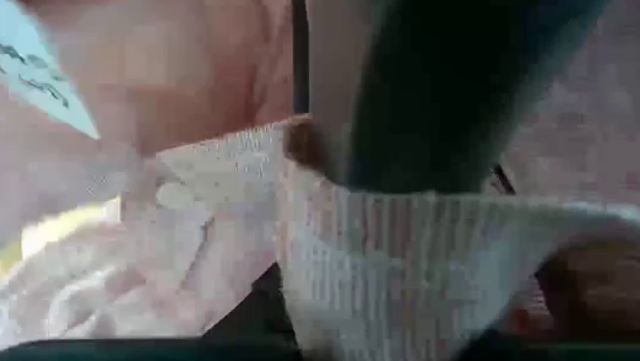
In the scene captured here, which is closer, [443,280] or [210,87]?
[443,280]

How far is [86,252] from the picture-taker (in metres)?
0.215

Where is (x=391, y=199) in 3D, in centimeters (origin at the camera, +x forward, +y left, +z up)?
(5.3, -0.9, -0.3)

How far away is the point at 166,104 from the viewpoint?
0.808 ft

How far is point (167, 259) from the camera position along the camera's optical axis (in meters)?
0.216

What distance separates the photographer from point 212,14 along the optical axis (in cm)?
24.8

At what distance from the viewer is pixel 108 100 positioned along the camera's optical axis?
23.8 centimetres

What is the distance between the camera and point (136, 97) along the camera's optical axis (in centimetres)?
24.1

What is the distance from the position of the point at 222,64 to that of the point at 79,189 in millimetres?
118

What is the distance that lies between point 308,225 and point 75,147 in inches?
9.26

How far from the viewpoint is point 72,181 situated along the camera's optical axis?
0.766 feet

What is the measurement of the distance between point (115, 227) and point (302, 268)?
0.199m

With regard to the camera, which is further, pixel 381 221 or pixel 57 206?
pixel 57 206

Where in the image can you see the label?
(17,50)

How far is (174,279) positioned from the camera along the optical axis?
0.212 m

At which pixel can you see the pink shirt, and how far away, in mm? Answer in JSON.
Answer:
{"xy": [312, 216], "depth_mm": 58}

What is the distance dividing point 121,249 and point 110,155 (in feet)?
0.201

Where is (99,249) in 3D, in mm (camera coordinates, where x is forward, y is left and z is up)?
(216, 125, -39)
